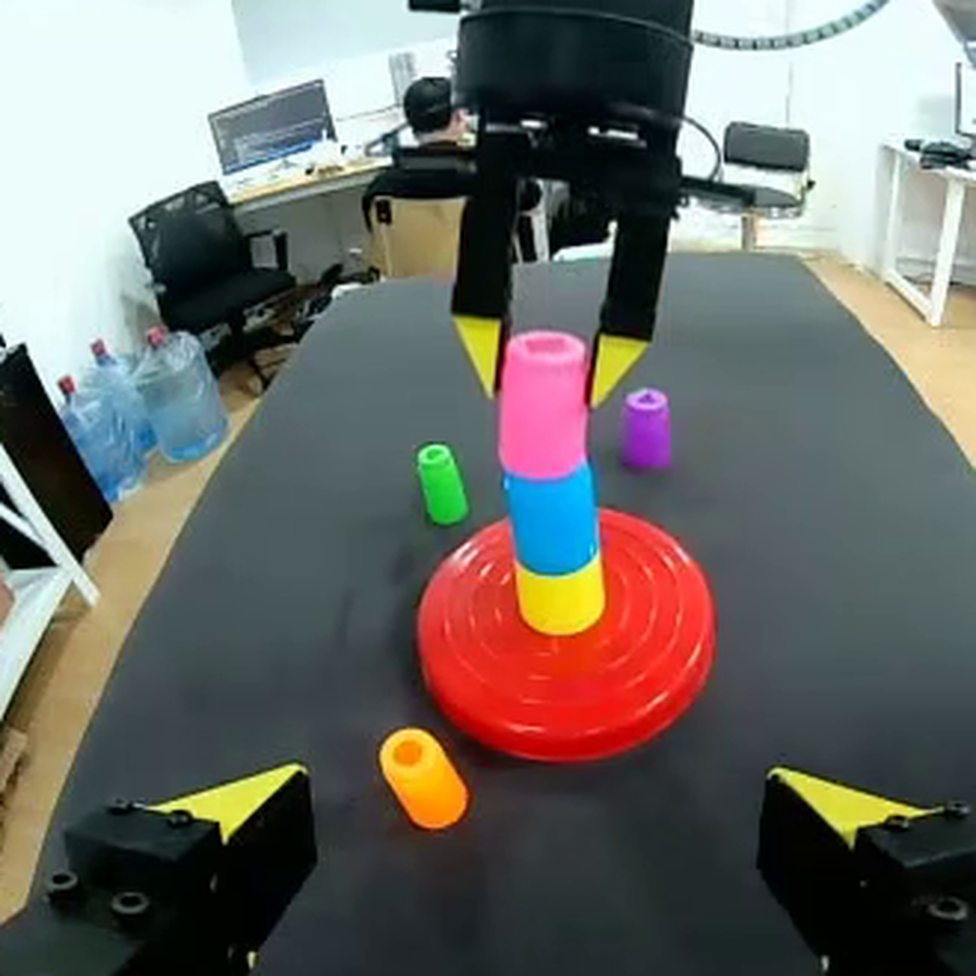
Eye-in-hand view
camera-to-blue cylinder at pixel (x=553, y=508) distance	11.0 inches
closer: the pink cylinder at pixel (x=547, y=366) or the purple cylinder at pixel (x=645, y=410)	the pink cylinder
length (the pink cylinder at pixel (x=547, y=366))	2.5 inches
